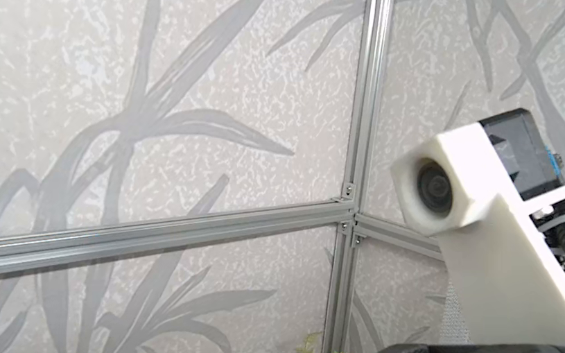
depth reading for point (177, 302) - 0.671 metres
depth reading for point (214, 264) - 0.707 metres
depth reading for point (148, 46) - 0.582 metres
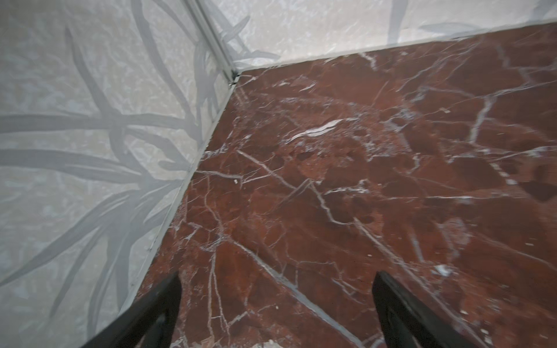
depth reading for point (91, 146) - 0.290 metres
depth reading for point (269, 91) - 0.422 metres
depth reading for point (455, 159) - 0.239 metres
